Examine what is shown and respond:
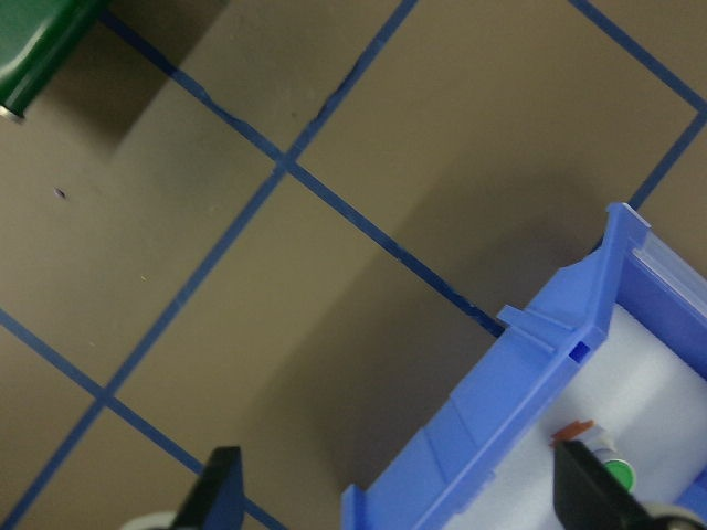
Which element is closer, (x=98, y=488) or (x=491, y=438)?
(x=491, y=438)

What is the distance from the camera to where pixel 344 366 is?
415 mm

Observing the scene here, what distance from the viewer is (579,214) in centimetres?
40.8

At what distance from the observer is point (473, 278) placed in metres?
0.411

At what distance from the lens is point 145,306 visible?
1.352ft

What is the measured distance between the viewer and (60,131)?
404 mm

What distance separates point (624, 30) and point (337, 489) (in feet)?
1.427

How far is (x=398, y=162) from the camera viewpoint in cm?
40.6

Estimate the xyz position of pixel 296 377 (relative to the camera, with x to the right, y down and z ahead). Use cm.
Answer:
(-5.0, 9.2, 41.5)

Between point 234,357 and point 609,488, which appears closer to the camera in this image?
point 609,488

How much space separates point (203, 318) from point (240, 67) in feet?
0.660

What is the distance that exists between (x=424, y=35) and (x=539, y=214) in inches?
6.61

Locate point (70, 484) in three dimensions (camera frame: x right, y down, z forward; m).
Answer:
(-0.238, 0.182, 0.420)

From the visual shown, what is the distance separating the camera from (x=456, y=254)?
0.410m

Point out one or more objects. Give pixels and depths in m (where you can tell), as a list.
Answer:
- bin (520, 420): 0.293 m
- button (624, 476)

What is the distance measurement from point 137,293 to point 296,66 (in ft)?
0.725

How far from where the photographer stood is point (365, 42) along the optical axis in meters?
0.401
